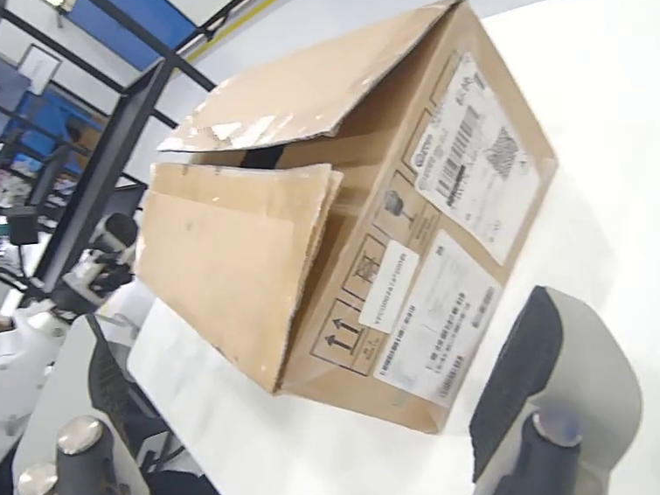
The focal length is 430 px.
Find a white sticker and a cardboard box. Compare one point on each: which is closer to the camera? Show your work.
White sticker: pixel (433, 342), depth ~ 28.5 cm
Cardboard box: pixel (348, 272), depth ~ 22.5 cm
Compare the depths: 22.5 < 28.5
Closer to the camera: cardboard box
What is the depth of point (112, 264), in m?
0.521
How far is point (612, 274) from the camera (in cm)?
27.1
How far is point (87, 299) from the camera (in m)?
0.497
